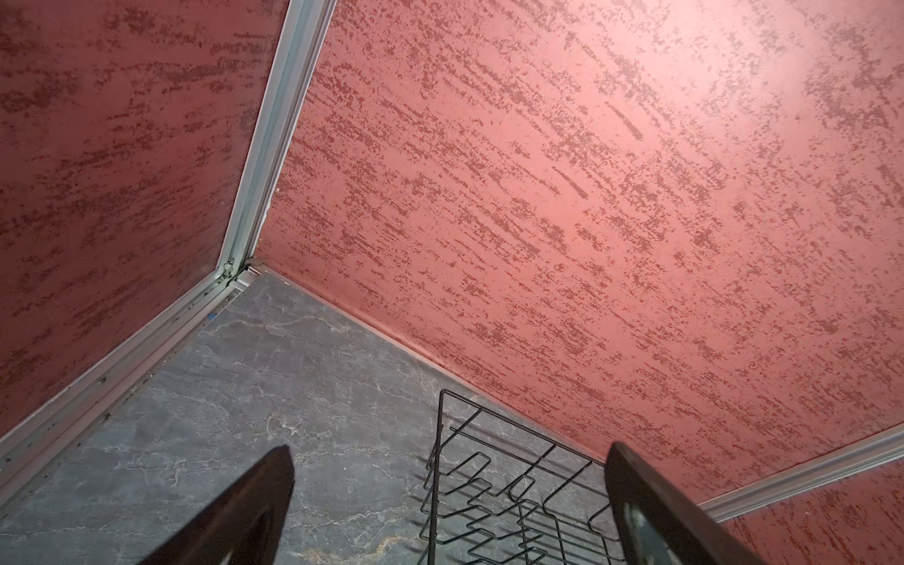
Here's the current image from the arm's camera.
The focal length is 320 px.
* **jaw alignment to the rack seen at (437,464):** 13 mm to the left / 238 mm down.
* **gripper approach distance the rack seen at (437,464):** 162 mm.
